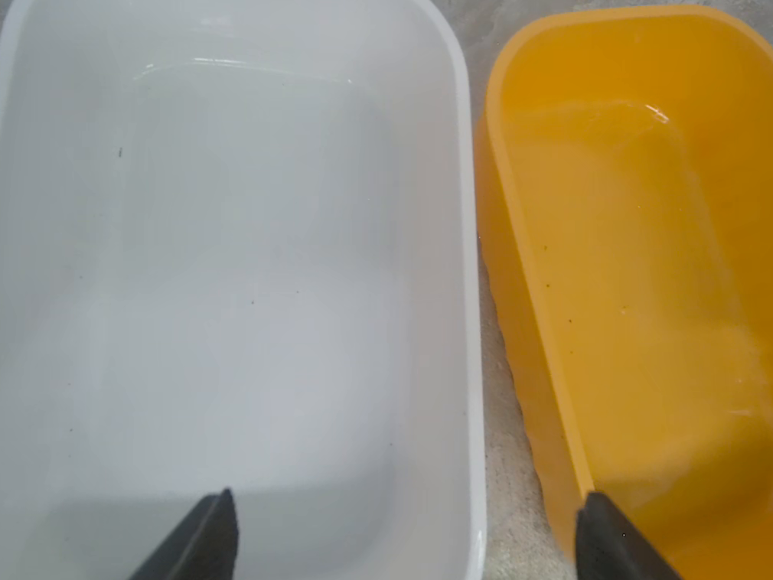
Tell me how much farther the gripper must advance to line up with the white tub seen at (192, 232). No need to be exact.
The white tub seen at (192, 232): 6 in.
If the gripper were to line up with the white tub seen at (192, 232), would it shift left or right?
Left, as far as I can tell.
